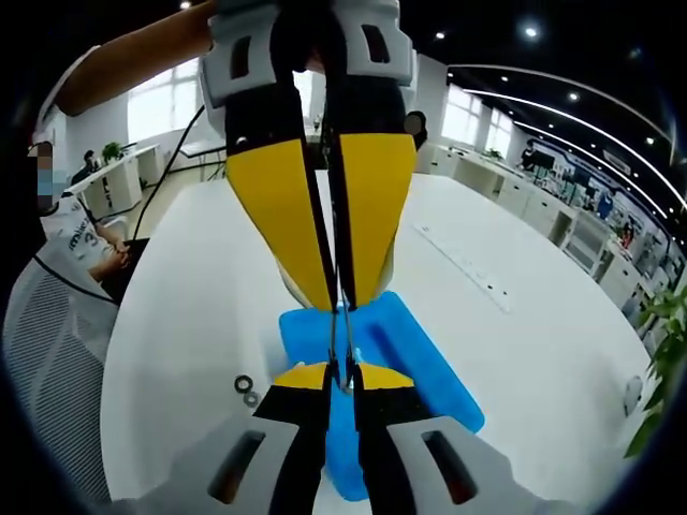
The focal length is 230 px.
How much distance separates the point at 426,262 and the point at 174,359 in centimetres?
40.0

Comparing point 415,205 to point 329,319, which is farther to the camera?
point 415,205

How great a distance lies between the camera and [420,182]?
2.682 feet

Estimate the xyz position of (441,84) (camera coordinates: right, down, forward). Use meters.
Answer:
(1.989, -3.698, 3.305)

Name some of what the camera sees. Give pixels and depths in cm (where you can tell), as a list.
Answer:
- loose washers (247, 391): 17.6 cm
- container (430, 374): 17.8 cm
- tweezers (334, 332)

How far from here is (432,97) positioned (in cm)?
346.7

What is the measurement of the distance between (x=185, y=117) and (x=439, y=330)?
15.821ft

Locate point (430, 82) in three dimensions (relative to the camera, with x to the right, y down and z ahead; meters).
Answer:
(1.713, -3.628, 3.247)

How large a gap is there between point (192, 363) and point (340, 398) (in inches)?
6.24

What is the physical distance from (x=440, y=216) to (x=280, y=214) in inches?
22.92

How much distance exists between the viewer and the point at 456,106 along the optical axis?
3845mm

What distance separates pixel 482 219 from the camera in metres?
0.60

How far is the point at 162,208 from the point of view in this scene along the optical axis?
82.81 inches

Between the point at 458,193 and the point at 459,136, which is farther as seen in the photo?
the point at 459,136

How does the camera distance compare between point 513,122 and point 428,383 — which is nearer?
point 428,383

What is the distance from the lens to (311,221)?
0.187 ft

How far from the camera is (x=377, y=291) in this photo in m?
0.07

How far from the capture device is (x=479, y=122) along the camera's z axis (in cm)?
416.9
